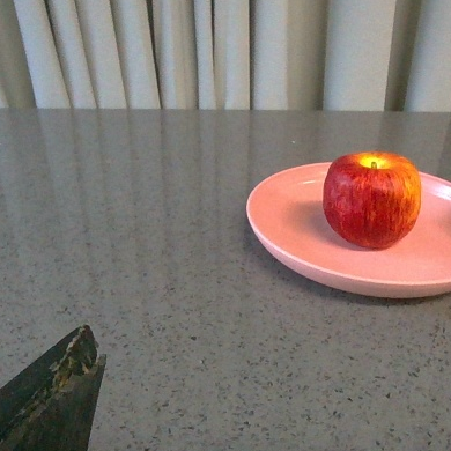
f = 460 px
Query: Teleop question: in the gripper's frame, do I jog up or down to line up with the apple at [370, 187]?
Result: down
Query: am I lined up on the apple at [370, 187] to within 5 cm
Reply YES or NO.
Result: NO
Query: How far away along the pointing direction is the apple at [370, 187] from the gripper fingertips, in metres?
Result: around 0.209 m
